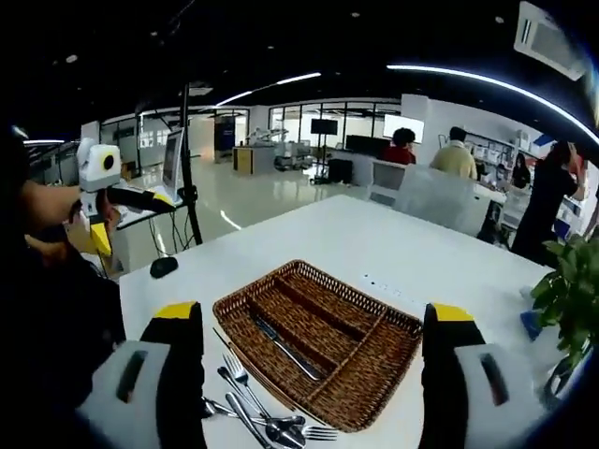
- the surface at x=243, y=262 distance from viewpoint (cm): 55.8
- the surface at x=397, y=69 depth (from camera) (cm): 316.6
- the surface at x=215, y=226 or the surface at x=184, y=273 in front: surface at x=184, y=273
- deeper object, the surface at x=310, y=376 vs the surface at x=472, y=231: surface at x=472, y=231
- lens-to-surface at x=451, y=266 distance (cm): 58.8
